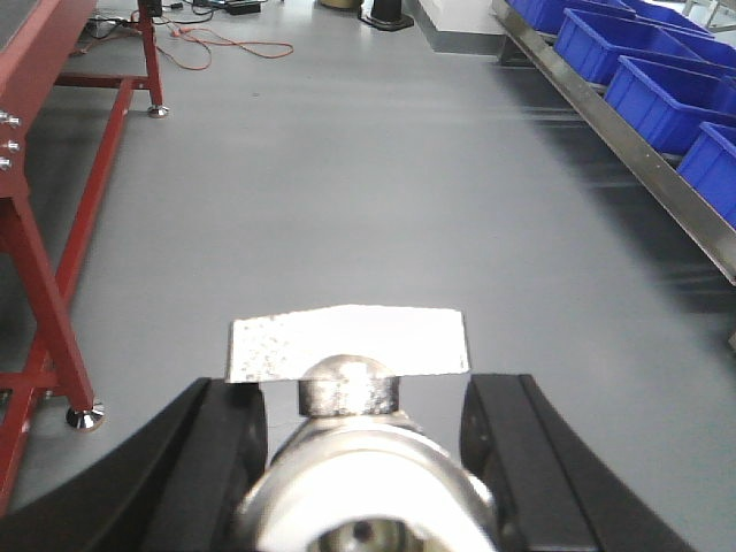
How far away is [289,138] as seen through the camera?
213.9 centimetres

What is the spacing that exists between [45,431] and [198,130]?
3.968 ft

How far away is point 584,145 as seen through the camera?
7.791ft

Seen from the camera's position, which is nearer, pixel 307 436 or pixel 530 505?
pixel 530 505

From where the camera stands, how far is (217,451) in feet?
0.33

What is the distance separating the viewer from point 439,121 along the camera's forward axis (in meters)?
2.37

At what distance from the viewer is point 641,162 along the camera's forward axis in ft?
5.77

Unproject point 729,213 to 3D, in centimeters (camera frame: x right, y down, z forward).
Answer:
(98.3, -9.7, 149.5)

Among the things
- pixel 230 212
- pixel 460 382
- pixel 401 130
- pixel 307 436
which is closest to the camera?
pixel 307 436

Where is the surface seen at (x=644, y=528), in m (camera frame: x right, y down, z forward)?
(0.041, 0.039, 0.080)

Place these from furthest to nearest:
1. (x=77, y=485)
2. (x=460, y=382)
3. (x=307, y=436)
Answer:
(x=460, y=382)
(x=307, y=436)
(x=77, y=485)

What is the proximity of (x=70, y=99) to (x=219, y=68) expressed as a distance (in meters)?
0.61

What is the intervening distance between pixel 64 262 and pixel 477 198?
1.32m

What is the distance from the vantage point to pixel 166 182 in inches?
73.75

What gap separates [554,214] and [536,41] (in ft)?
2.47

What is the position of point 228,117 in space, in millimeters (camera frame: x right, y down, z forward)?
(-479, -509, 2186)

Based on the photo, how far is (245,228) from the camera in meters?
1.76

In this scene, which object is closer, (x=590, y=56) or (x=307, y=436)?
(x=307, y=436)

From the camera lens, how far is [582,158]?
2304 mm

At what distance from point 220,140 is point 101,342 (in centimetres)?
92.1

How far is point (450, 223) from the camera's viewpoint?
190.2 cm

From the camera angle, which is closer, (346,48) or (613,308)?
(613,308)

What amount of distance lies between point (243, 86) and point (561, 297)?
1.50 metres
